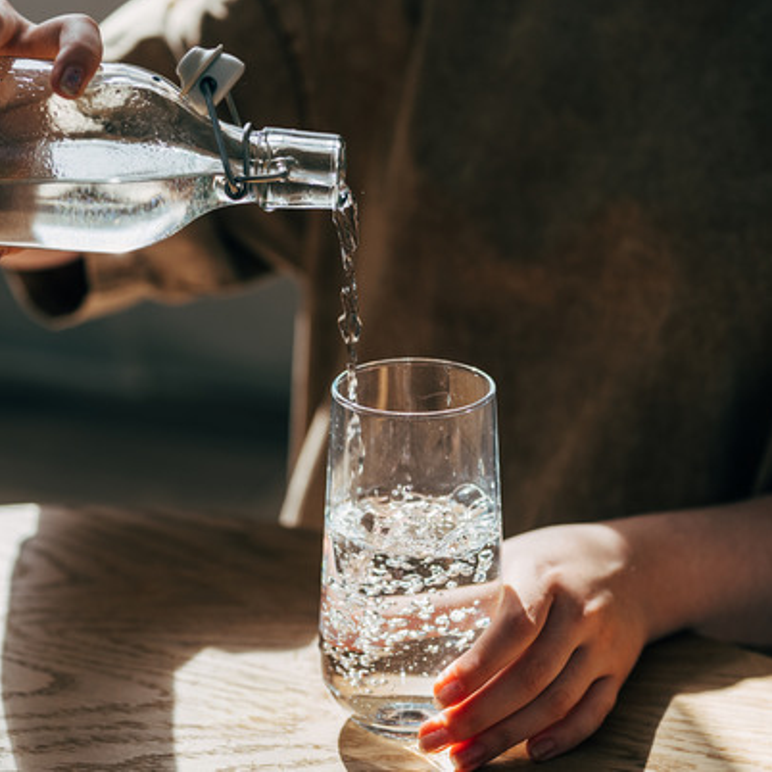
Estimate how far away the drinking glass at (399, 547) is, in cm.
68.8
